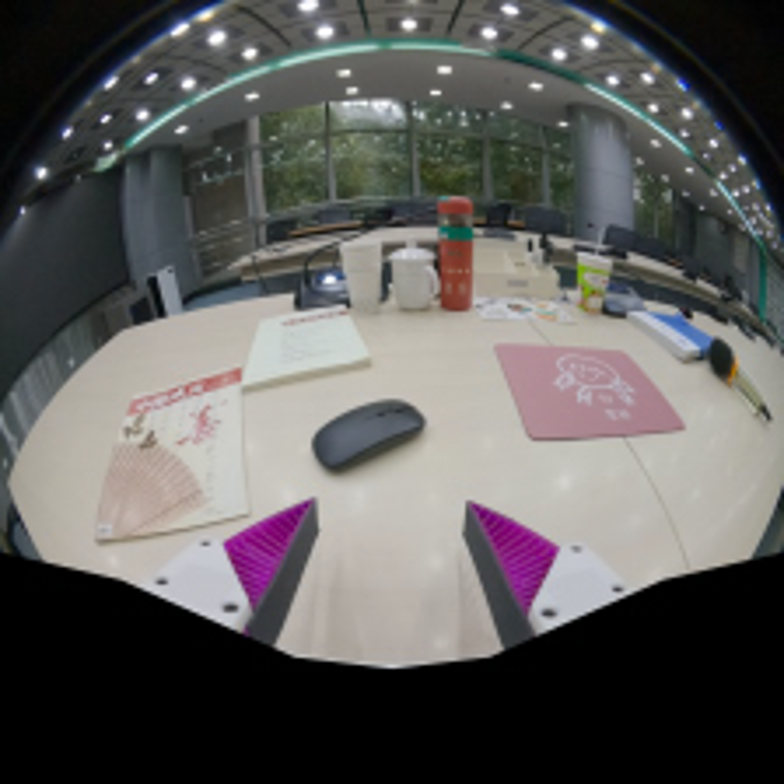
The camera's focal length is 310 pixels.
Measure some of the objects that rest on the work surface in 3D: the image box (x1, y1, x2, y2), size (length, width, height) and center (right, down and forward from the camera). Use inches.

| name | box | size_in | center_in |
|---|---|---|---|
| black computer mouse | [312, 399, 427, 469] | [4.1, 1.8, 1.0] | [-0.9, 1.7, 11.2] |

